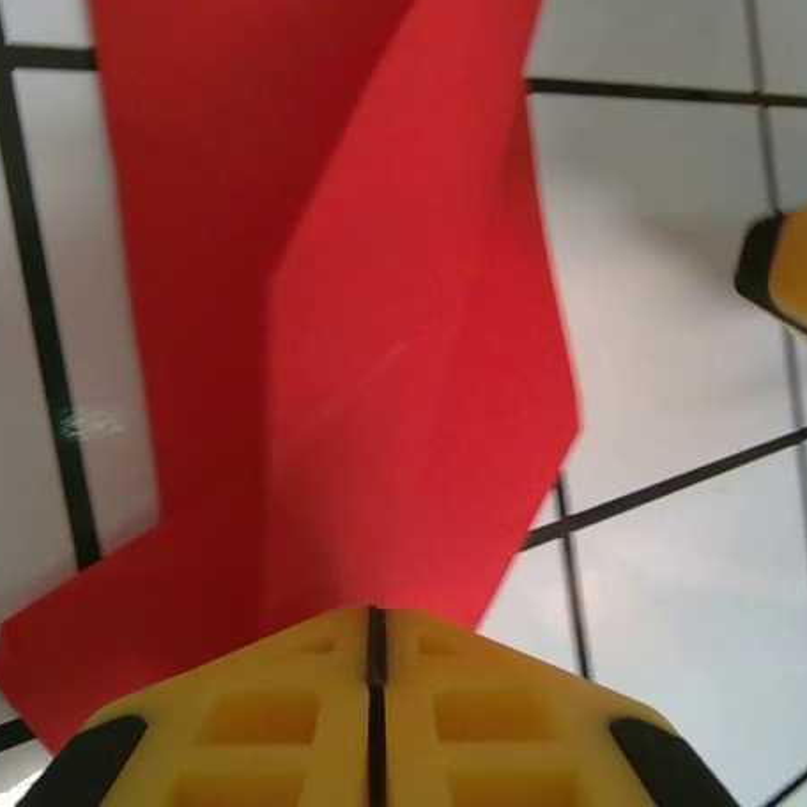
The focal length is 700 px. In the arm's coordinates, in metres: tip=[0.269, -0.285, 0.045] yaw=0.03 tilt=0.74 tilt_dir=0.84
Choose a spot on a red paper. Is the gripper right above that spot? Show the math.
Red paper: at (354, 62)
Going straight down, the gripper lands at: (272, 588)
Offset right in the picture ≈ 0.015 m
Offset up in the picture ≈ 0.099 m
Picture right, in the arm's axes = (cos(yaw), sin(yaw)) = (cos(0.03), sin(0.03)) = (1.000, 0.030)
Picture up, in the arm's axes = (-sin(yaw), cos(yaw)) = (-0.030, 1.000)
Move = offset right × picture right + offset up × picture up = 0.015 × (1.000, 0.030) + 0.099 × (-0.030, 1.000) = (0.012, 0.099) m
New position = tip + move = (0.269, -0.285) + (0.012, 0.099) = (0.281, -0.186) m
Distance to move = √(0.012² + 0.099²) = 0.100 m
Lined up (within 0.02 m)? 0.100 ≥ 0.02, so no
